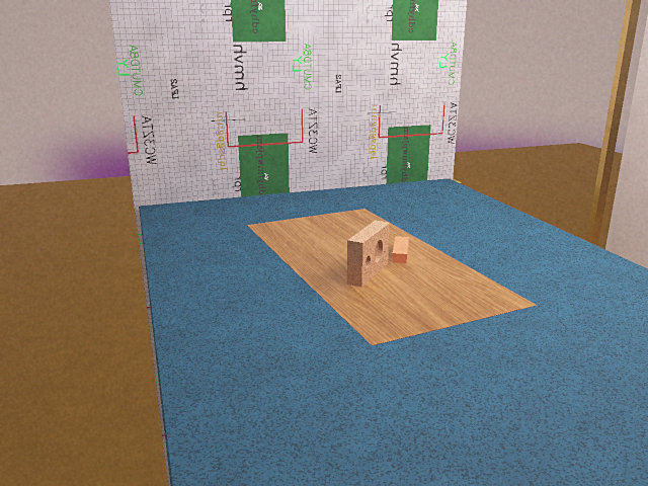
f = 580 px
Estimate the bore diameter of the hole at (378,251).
Approximately 1.5 in
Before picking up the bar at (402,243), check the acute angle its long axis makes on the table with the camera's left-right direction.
Approximately 80°
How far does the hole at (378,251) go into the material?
Approximately 0.3 in
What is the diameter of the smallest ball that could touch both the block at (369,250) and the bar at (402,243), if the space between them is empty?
Approximately 0.4 in
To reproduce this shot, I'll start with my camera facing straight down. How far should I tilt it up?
Approximately 70°
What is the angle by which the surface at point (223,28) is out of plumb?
Approximately 0°
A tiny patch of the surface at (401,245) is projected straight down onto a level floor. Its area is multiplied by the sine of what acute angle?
Approximately 89°
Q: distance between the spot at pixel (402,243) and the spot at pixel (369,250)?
Approximately 6.0 in
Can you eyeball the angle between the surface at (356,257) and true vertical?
Approximately 0°
